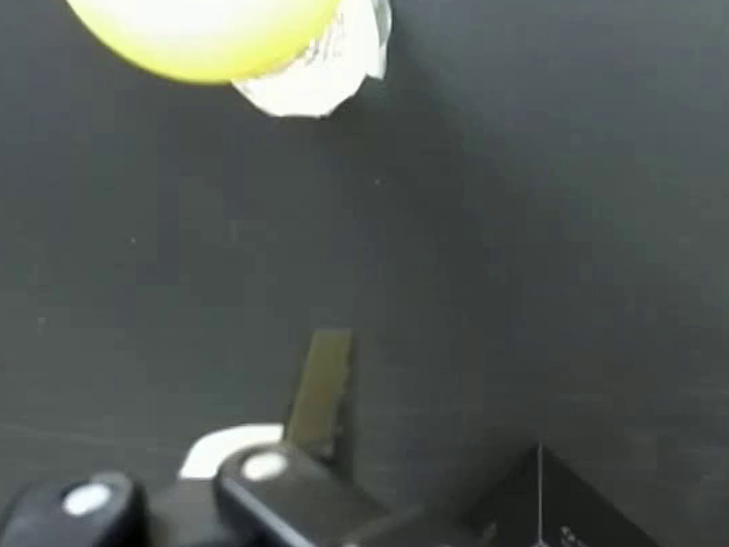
* **black box visible:** Yes.
